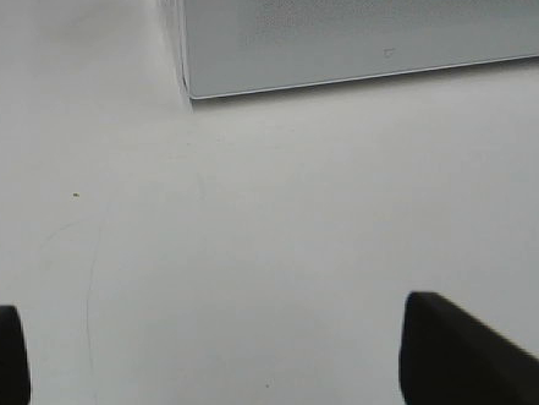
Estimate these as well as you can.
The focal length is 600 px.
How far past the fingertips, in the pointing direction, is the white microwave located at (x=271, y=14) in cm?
39.7
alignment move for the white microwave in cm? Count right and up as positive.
(+5.1, +4.3)
